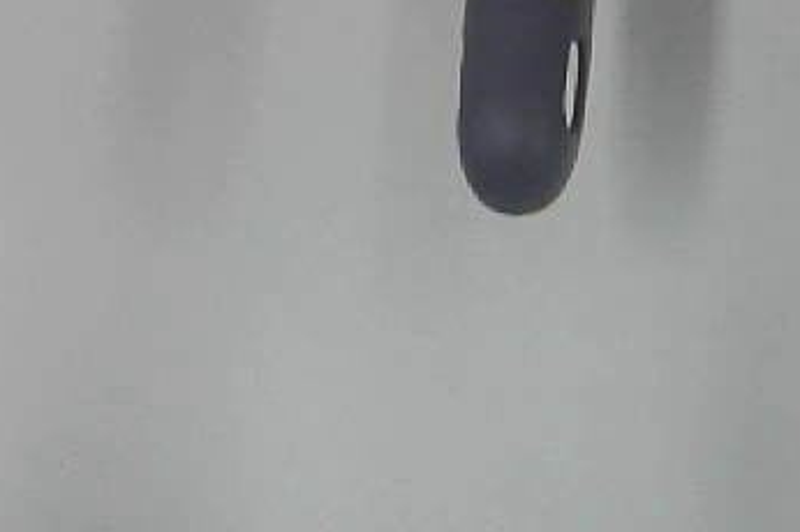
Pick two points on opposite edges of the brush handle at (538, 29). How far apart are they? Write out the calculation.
Real span ≈ 2.9 cm
Endpoints: (466, 24), (591, 34)
Span in the image = √((591 - 466)² + (34 - 24)²) = 125 px
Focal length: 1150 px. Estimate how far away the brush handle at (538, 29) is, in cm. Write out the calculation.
Depth = focal length · real span / span in the image = 1150 · 2.9 / 125 = 26.7 cm
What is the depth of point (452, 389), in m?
0.383
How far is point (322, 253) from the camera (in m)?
0.393
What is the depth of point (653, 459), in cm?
37.1
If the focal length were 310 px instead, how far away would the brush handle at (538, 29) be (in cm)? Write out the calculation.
Depth = focal length · real span / span in the image = 310 · 2.9 / 125 = 7.2 cm
